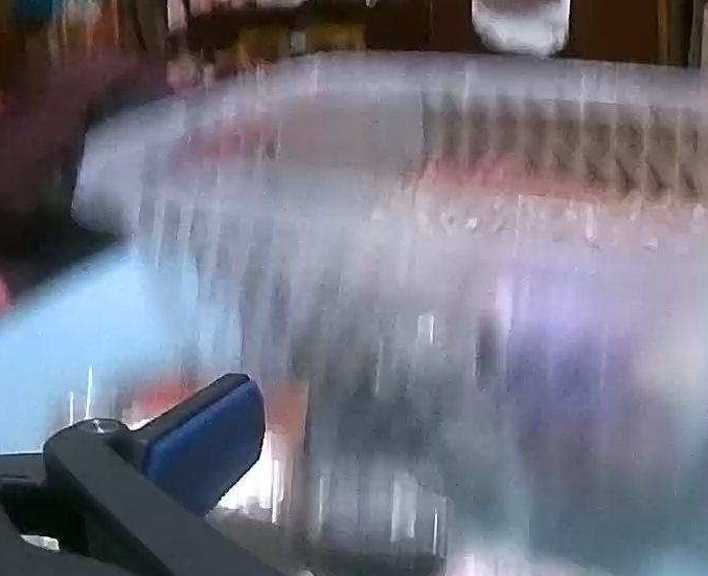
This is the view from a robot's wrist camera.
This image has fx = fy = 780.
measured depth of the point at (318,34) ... 280.5 cm
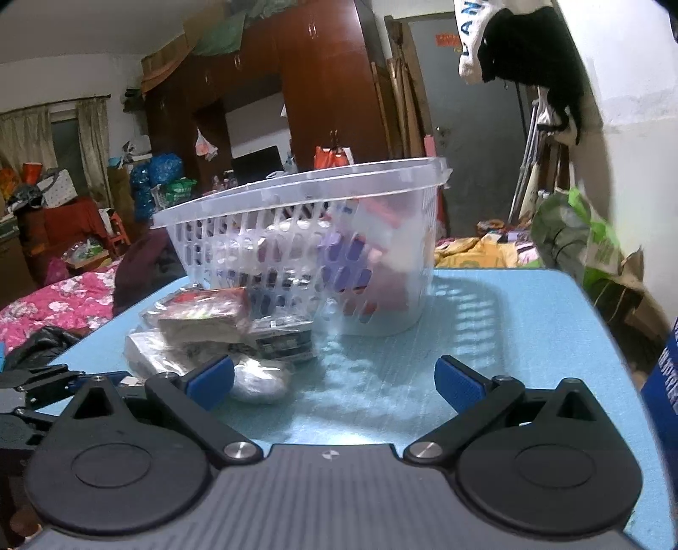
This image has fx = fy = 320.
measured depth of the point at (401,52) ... 215.5 cm
